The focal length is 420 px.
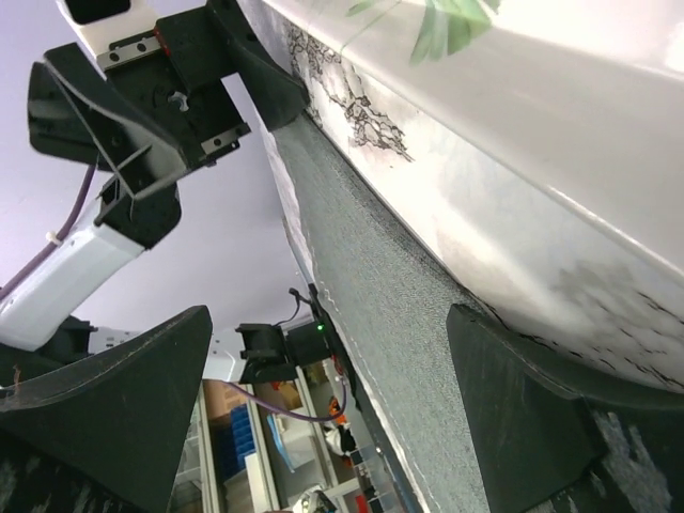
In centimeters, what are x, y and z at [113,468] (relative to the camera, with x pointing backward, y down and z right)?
(-8.8, 4.4, -4.9)

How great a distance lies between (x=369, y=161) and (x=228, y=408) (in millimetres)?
2813

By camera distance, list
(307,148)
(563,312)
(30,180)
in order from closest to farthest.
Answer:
(563,312), (307,148), (30,180)

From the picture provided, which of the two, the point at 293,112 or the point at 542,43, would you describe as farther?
the point at 293,112

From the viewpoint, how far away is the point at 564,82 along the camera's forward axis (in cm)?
6.8

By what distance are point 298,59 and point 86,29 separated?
0.155 metres

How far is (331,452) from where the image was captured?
7.686 feet

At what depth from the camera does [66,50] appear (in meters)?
0.253

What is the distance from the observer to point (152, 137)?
0.773 ft

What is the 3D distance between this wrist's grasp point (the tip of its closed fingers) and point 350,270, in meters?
0.185

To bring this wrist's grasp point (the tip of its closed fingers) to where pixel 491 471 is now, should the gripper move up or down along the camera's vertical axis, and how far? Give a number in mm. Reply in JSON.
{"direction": "down", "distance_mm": 36}

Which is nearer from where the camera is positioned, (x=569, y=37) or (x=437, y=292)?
(x=569, y=37)

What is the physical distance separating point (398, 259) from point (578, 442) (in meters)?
0.137

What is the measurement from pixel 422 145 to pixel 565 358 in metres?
0.076

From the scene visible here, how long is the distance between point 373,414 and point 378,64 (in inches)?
18.88

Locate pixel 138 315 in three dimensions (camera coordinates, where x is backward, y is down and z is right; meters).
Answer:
(-0.861, 0.118, -0.427)

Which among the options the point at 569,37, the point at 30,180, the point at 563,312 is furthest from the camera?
the point at 30,180

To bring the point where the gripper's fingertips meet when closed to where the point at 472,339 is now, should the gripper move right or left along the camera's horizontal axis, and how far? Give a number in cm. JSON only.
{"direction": "right", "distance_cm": 4.3}

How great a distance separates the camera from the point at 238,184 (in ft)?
2.522

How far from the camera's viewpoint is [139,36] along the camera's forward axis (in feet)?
0.972

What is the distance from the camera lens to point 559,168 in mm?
66

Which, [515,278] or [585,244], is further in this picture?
[515,278]

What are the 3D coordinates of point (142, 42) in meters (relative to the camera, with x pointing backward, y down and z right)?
(-0.293, -0.153, -0.143)

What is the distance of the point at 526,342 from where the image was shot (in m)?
0.103

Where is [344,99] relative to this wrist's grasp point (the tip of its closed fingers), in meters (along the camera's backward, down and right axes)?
(-0.048, -0.094, 0.006)

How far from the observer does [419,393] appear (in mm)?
248

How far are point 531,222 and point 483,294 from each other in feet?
0.129
